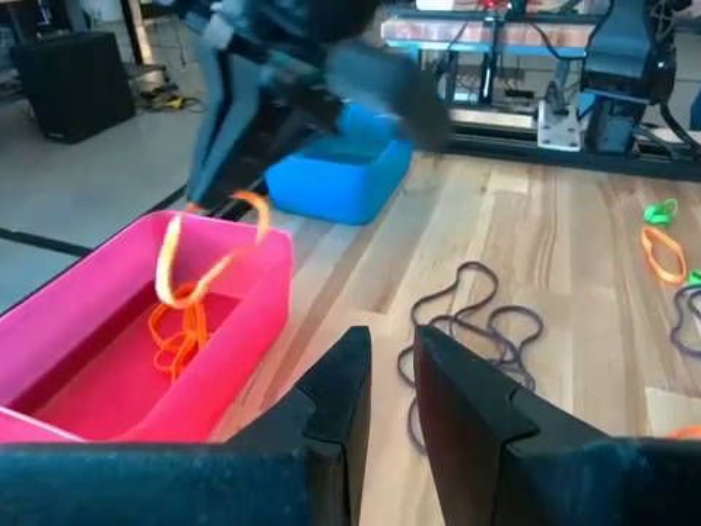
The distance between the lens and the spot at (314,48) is 8.1 in.
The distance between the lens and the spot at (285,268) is 12.8 in.
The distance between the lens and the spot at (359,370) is 3.2 in.
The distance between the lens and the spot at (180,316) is 14.2 in.
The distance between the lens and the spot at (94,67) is 118.5 in.
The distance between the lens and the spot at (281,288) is 12.8 in.
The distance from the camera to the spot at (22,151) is 115.8 in.
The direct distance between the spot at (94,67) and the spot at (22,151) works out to 27.0 in.
